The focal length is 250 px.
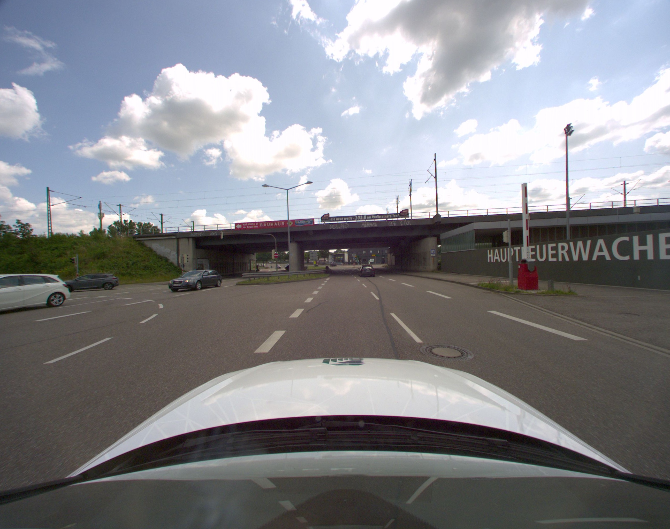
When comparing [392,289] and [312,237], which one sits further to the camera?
[312,237]

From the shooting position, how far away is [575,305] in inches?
318

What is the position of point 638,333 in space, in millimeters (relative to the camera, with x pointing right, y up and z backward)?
(5995, -1407, -5038)

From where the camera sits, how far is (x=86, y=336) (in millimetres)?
5762

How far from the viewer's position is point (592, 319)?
248 inches

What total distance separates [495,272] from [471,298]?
40.4 ft

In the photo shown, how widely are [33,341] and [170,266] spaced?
123ft

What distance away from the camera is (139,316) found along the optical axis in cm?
814

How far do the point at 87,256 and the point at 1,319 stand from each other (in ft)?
110

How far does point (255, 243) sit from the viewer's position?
1522 inches

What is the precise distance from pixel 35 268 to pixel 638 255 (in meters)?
56.6

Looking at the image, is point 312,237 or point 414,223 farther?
point 312,237

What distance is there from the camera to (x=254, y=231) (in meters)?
36.4

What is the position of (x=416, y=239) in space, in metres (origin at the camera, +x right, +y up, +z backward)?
(12.93, 3.89, -42.11)

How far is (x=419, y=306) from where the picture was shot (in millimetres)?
8856

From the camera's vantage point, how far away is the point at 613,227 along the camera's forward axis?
23684mm

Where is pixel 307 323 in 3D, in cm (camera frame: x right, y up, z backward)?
(-88, -161, -680)

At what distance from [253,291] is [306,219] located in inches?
832

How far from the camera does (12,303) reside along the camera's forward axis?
9915 mm

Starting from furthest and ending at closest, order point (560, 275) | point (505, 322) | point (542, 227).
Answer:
point (542, 227) → point (560, 275) → point (505, 322)

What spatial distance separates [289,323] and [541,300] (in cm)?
942

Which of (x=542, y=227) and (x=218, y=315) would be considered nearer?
(x=218, y=315)

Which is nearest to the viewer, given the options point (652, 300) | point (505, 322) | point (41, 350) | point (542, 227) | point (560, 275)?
point (41, 350)
